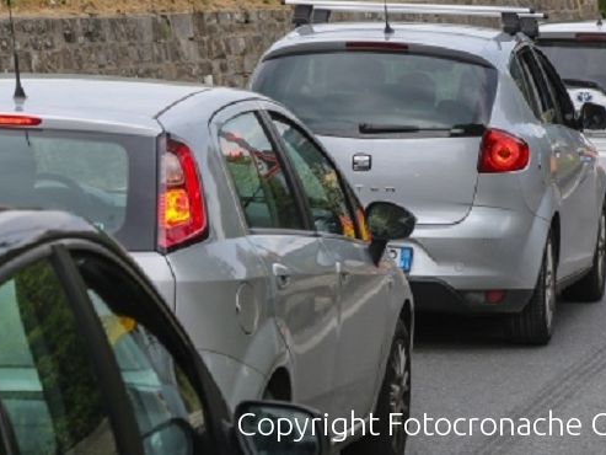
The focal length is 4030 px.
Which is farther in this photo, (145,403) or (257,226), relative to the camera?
(257,226)

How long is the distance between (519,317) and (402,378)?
20.0ft

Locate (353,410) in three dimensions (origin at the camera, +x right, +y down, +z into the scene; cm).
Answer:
(18, 65, 1441)

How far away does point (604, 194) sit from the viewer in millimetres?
26573

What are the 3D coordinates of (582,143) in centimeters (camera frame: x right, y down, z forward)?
(175, -53, 2531)

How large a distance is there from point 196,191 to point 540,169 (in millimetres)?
10105

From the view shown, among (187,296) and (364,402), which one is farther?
(364,402)

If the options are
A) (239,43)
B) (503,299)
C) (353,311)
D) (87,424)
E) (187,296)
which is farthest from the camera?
(239,43)

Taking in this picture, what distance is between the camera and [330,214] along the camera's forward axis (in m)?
14.8

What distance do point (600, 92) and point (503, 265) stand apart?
1099 cm

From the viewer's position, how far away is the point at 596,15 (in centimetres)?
7465

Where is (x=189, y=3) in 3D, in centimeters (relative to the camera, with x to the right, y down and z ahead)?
(-119, -236, 4245)

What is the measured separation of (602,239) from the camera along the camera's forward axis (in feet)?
85.8

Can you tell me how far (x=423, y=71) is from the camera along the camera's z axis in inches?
853

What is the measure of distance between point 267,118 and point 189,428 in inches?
240

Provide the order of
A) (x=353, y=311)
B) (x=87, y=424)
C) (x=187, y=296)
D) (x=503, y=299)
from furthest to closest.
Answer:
(x=503, y=299) → (x=353, y=311) → (x=187, y=296) → (x=87, y=424)

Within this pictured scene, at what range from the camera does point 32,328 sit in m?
6.43

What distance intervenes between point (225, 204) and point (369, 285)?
9.24ft

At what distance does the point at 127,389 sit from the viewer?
7.04m

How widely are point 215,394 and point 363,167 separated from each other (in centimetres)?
1264

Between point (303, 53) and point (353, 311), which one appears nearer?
point (353, 311)

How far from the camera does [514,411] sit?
18709 millimetres

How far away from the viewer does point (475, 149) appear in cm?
2104
